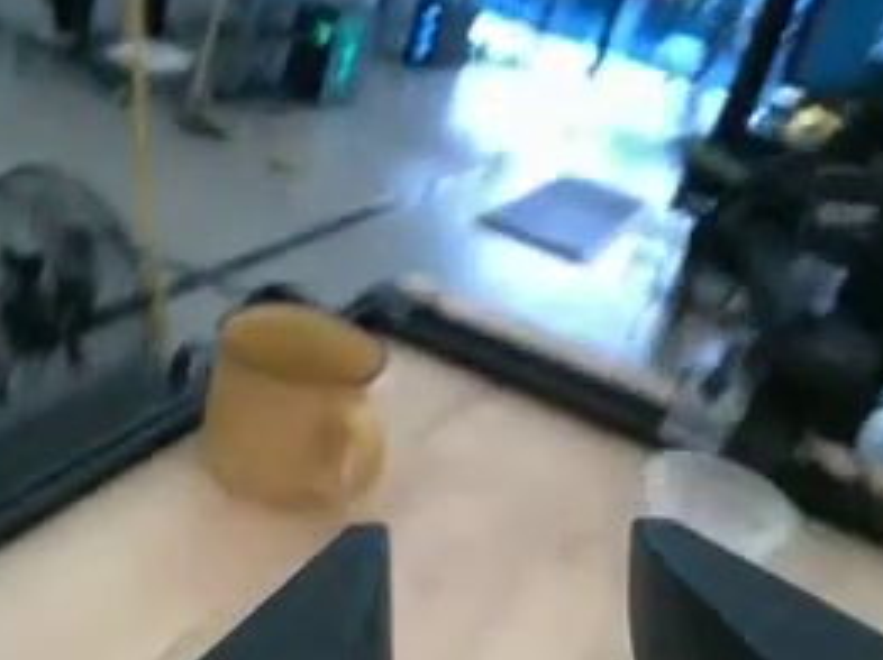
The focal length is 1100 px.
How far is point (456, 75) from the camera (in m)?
6.216
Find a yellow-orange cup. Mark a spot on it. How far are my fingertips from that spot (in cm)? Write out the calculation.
Where the fingertips would meet: at (504, 555), depth ≈ 11.0 cm
Yellow-orange cup: at (294, 399), depth ≈ 67.1 cm
Ahead = object depth − fingertip depth = 67.1 − 11.0 = 56.1 cm
Right of the fingertips ≈ -7.7 cm
Down from the fingertips ≈ 0.2 cm
Distance = √(ahead² + right² + down²) = √(56.1² + (-7.7)² + 0.2²) = 56.6 cm
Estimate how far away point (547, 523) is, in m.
0.775
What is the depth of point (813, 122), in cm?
131.5
